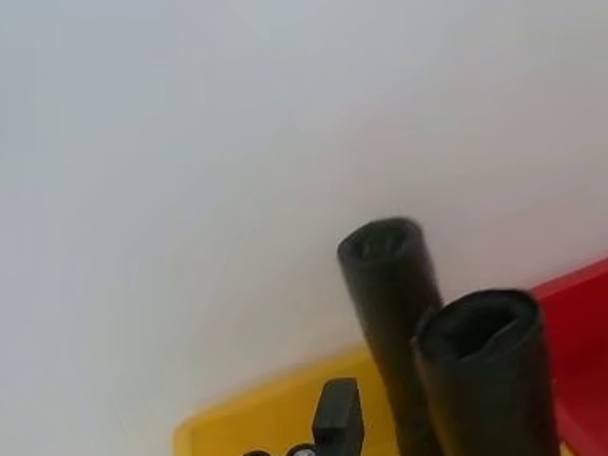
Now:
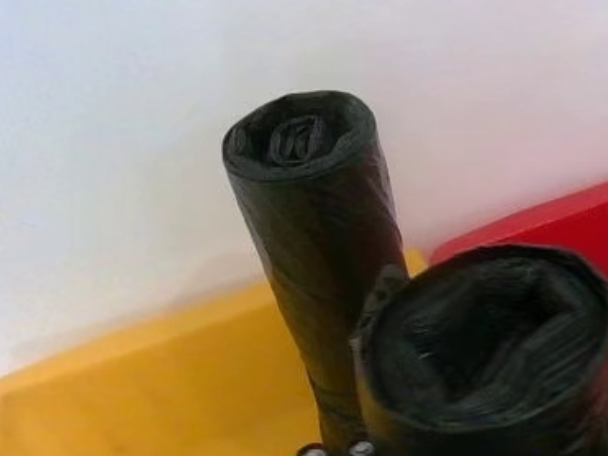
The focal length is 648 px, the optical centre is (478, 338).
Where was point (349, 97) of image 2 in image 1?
[407, 220]
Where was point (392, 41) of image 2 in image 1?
[432, 183]
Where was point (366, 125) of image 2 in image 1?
[417, 234]
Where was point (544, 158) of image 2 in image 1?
[545, 248]
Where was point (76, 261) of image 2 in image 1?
[238, 336]
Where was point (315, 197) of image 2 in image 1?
[390, 276]
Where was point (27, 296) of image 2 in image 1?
[208, 360]
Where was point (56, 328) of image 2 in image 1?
[223, 383]
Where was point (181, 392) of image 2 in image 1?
[299, 427]
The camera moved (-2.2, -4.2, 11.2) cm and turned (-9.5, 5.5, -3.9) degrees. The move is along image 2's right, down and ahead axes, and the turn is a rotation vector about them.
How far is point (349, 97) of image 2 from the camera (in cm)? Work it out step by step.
Same point in image 1: (407, 220)
Lens distortion: small
Corrected for the turn = (407, 220) rotated by (9.5, -5.5, 3.9) degrees = (351, 95)
Parallax in x = 351 − 349 = 2 px, too small to triangulate
Depth by eye ≈ 18.7 cm
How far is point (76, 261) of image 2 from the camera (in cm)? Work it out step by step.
Same point in image 1: (238, 336)
Lens distortion: small
Corrected for the turn = (238, 336) rotated by (9.5, -5.5, 3.9) degrees = (164, 205)
Parallax in x = 164 − 76 = 88 px
Pixels from centre = 164 − 478 = -314 px
Depth = (focal length × move right − pixels from centre × move ahead) / parallax = (648 × (-2.2) − (-314) × 11.2) / 88 = (-1425.6 − (-3516.8)) / 88 = 2091.2 / 88 = 23.8 cm
